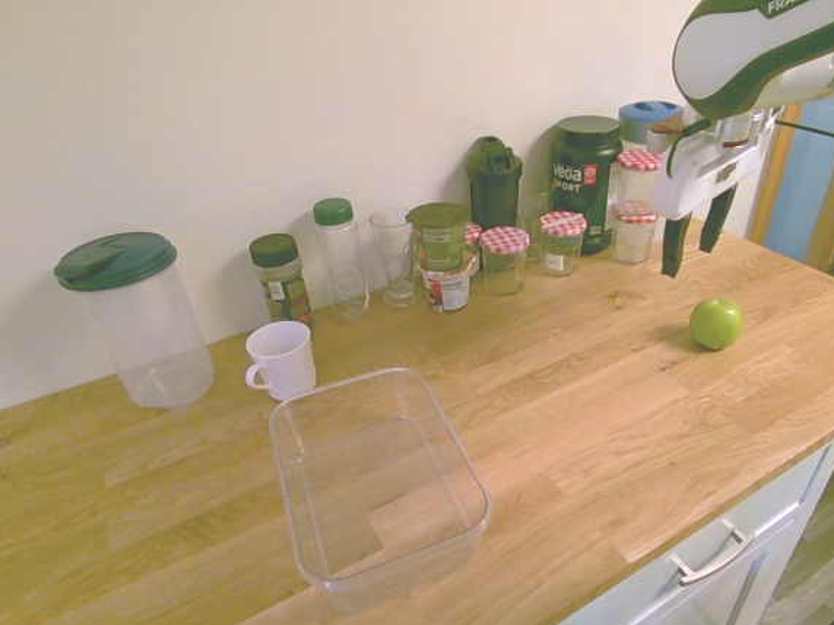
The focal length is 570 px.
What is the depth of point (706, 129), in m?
0.611
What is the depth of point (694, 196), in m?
0.635
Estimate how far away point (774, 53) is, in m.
0.428
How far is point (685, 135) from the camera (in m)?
0.589
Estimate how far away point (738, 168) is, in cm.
68.2
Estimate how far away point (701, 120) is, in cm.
61.3
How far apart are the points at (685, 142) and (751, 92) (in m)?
0.130
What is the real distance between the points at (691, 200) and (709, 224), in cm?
13.6
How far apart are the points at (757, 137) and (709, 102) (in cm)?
24.4
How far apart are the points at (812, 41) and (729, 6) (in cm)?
8.0
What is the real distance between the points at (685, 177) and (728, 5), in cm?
17.7
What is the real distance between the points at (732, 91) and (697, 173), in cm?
15.5
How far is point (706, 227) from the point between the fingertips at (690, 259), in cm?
5.0
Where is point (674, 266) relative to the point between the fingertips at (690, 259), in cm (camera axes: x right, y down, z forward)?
-3.4, 1.5, -3.6
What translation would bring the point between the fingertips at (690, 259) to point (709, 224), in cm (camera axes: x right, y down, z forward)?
2.5, -4.6, 0.1
